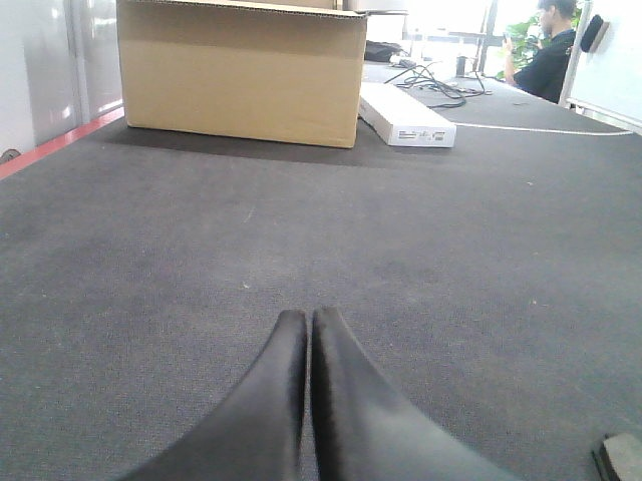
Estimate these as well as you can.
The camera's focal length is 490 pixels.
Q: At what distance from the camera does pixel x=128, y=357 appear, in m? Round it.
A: 0.37 metres.
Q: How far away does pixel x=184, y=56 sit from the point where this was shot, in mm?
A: 920 millimetres.
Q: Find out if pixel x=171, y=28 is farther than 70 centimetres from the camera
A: Yes.
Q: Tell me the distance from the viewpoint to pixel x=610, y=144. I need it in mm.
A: 1154 millimetres.
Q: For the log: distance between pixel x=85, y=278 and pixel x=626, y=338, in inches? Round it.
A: 20 inches.
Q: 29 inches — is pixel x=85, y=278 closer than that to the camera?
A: Yes.
